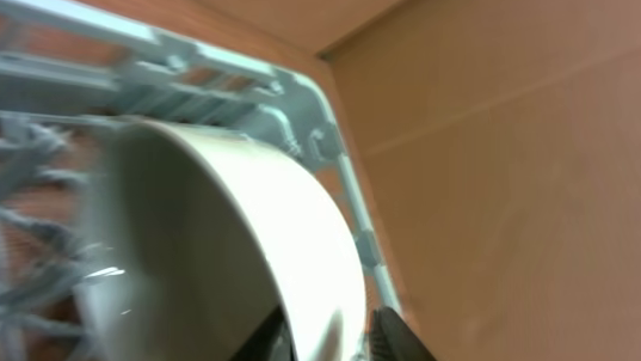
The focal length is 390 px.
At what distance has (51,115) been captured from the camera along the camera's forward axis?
9.04 inches

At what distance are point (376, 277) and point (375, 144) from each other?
1.036 ft

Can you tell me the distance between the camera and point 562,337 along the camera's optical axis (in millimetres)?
457

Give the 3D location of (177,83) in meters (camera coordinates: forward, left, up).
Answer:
(0.252, 0.092, 0.063)

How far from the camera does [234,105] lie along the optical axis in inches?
12.41

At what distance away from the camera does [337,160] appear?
32.9 centimetres

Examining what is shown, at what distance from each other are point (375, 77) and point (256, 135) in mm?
295

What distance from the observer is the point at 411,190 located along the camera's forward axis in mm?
563

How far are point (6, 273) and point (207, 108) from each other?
164 millimetres

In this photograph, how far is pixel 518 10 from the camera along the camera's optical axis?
483 mm

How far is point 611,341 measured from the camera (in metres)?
0.430

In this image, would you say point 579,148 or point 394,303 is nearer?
point 394,303

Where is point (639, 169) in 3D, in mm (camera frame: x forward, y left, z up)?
(415, -354, 13)

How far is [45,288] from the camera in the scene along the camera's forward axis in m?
0.207

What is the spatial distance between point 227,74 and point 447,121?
0.361 metres

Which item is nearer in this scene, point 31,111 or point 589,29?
point 31,111

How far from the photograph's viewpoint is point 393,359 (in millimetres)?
67

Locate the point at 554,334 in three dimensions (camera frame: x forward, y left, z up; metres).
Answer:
(0.461, -0.287, -0.188)

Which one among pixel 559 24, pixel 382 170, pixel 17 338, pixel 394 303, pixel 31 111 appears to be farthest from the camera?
pixel 382 170

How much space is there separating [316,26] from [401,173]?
0.788ft

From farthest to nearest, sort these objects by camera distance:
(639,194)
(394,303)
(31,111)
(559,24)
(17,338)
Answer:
(559,24) > (639,194) > (394,303) > (31,111) > (17,338)

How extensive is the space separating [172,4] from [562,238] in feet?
1.648

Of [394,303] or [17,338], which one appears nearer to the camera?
[17,338]
